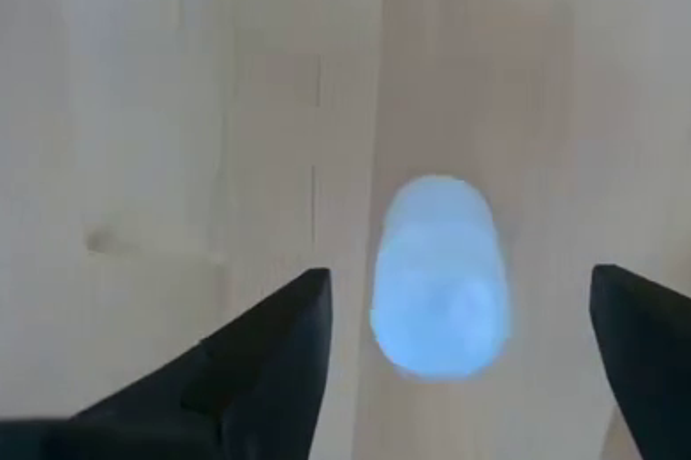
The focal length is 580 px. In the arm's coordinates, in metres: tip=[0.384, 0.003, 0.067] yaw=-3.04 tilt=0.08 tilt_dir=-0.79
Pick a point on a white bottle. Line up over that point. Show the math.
White bottle: pixel (440, 275)
Going straight down, the gripper lands at: (457, 248)
Error right in the picture ≈ -0.004 m
Error up in the picture ≈ -0.004 m
Picture right, in the arm's axes = (cos(yaw), sin(yaw)) = (cos(-3.04), sin(-3.04)) = (-0.995, -0.101)
Picture up, in the arm's axes = (-sin(yaw), cos(yaw)) = (0.101, -0.995)
Move = error right · picture right + error up · picture up = -0.004 · (-0.995, -0.101) + (-0.004) · (0.101, -0.995) = (0.004, 0.004) m
Target = tip + move = (0.384, 0.003) + (0.004, 0.004) = (0.388, 0.007) m
Length of the move = √(0.004² + 0.004²) = 0.006 m
Lined up to begin with (within 0.02 m)? 0.006 < 0.02, so yes
